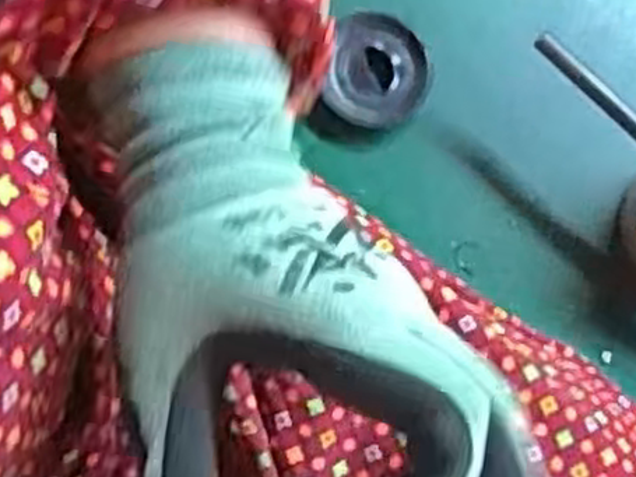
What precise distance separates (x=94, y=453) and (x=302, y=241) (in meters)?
0.164

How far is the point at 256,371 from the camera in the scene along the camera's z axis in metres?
0.441

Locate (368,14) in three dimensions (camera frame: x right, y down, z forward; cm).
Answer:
(2.8, -12.1, 56.4)

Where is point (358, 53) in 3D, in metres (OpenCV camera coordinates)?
(0.023, -0.100, 0.567)

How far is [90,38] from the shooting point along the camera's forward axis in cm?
31.6

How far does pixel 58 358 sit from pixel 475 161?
311mm

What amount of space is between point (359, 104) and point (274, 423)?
0.649 ft

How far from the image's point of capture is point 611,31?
0.580 m

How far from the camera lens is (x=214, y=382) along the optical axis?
292 mm

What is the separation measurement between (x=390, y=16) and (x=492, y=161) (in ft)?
0.318

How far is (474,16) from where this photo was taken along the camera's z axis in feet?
1.899

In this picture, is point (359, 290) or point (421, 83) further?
point (421, 83)

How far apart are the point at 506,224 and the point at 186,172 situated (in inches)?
11.69

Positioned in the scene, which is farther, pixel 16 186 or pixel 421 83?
pixel 421 83

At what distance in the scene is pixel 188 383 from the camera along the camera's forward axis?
11.37 inches

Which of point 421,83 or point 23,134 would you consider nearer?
point 23,134

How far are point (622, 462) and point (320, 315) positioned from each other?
0.224 meters

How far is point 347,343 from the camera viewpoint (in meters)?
0.277

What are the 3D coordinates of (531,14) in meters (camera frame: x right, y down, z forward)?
(0.122, -0.126, 0.581)

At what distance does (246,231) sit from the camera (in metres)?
0.297

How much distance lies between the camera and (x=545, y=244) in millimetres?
566
